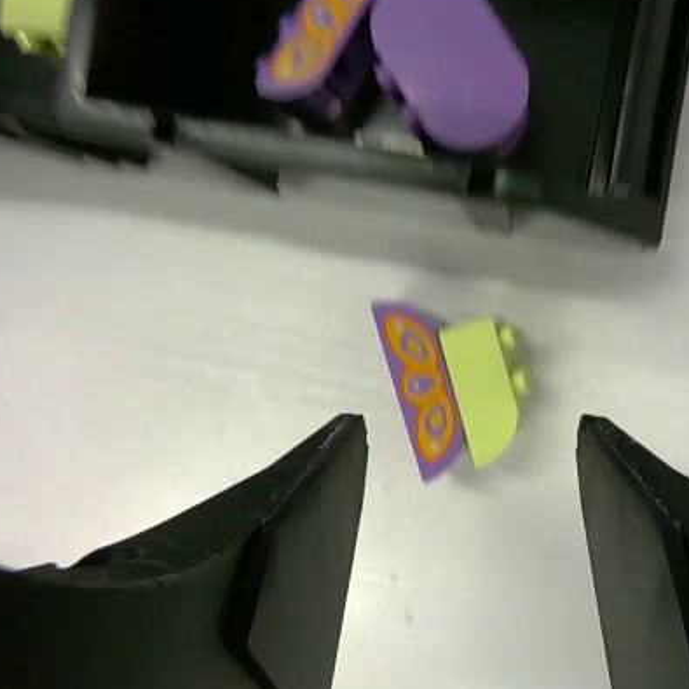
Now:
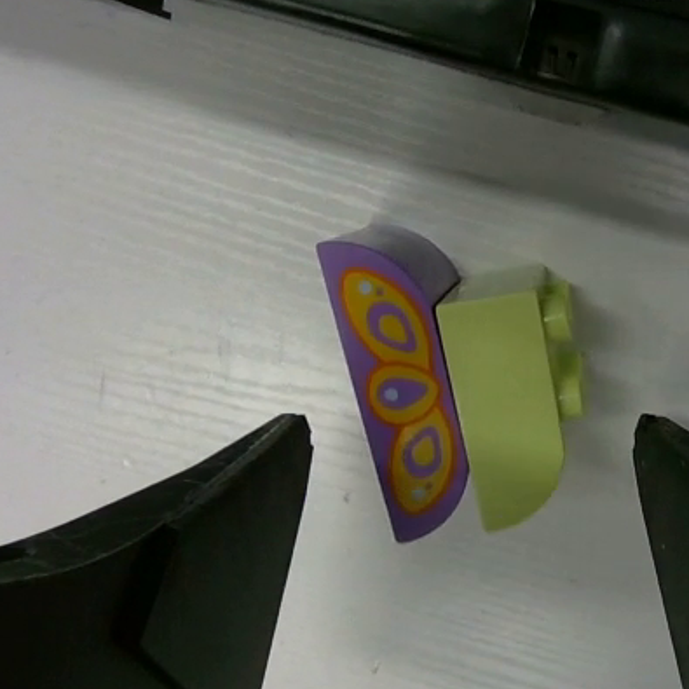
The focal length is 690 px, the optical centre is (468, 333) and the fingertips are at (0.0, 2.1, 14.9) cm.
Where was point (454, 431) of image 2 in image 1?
[454, 407]
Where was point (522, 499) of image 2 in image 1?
[495, 446]
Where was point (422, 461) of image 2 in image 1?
[436, 426]
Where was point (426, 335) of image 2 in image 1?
[434, 350]
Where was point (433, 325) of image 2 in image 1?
[438, 344]
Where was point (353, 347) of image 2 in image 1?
[392, 359]
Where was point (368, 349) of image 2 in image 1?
[401, 360]
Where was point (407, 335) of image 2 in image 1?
[423, 351]
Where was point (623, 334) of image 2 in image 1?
[547, 355]
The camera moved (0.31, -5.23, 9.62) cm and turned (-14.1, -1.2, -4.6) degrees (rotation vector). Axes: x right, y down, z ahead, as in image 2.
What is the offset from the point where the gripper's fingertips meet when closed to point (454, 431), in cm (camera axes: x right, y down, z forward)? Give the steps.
Same point in image 1: (454, 407)
Lens distortion: small
With the camera's turn undone = (454, 407) rotated by (14.1, 1.2, 4.6) degrees = (469, 236)
Shift in y = 236 - 431 = -195 px
Pixels from centre = 236 - 333 = -97 px
Depth = (focal length * move down - pixels from centre * move ahead) / shift = (690 * (-5.23) - (-97) * 9.62) / (-195) = (-3608.7 - (-933.14)) / (-195) = -2675.56 / (-195) = 13.7 cm
Right of the camera = (x - centre x) * depth / focal length = (454 - 468) * 13.7 / 690 = -0.3 cm
Down from the camera = (y - centre y) * depth / focal length = (431 - 333) * 13.7 / 690 = 1.9 cm
From the fingertips = (right, down, depth) - fingertips = (-0.3, 1.9, 13.7) - (0.0, 2.1, 14.9) = (-0.3, -0.2, -1.2) cm
Between the fingers? maybe
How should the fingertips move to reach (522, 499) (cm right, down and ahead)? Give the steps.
Same point in image 1: (495, 446)
Lens distortion: small
With the camera's turn undone = (495, 446) rotated by (14.1, 1.2, 4.6) degrees = (507, 278)
Shift in y = 278 - 499 = -221 px
Pixels from centre = 278 - 333 = -55 px
Depth = (focal length * move down - pixels from centre * move ahead) / shift = (690 * (-5.23) - (-55) * 9.62) / (-221) = (-3608.7 - (-529.1)) / (-221) = -3079.6 / (-221) = 13.9 cm
Right of the camera = (x - centre x) * depth / focal length = (522 - 468) * 13.9 / 690 = 1.1 cm
Down from the camera = (y - centre y) * depth / focal length = (499 - 333) * 13.9 / 690 = 3.3 cm
From the fingertips = (right, down, depth) - fingertips = (1.1, 3.3, 13.9) - (0.0, 2.1, 14.9) = (1.1, 1.2, -1.0) cm
Between the fingers? yes
